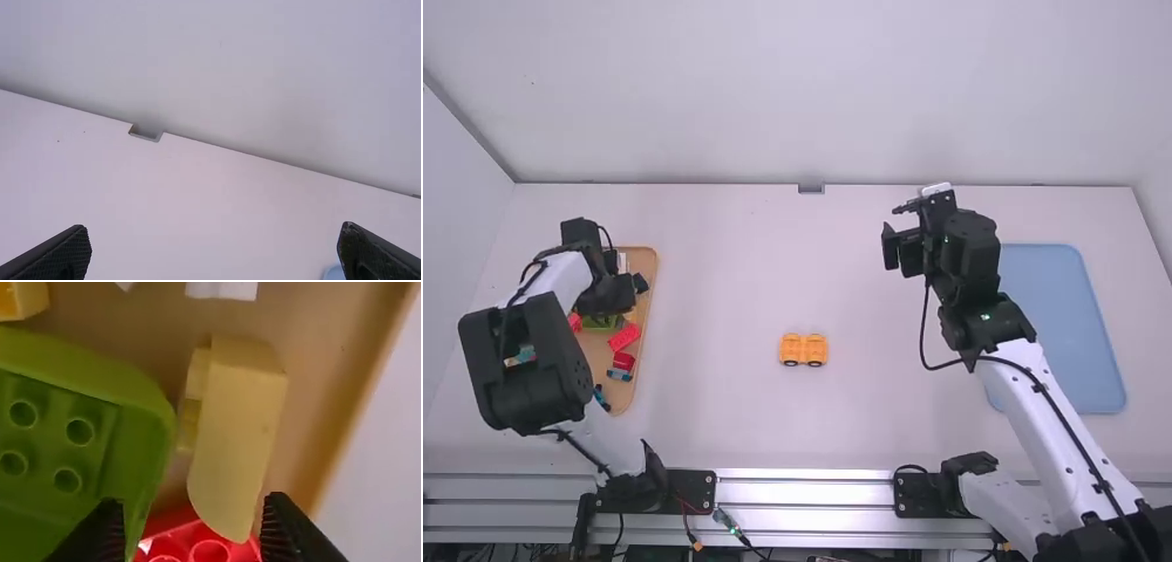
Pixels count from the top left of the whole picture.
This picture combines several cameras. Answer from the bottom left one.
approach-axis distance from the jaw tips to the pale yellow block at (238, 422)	2.1 centimeters
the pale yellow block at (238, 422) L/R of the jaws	right
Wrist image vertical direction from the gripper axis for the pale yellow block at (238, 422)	up
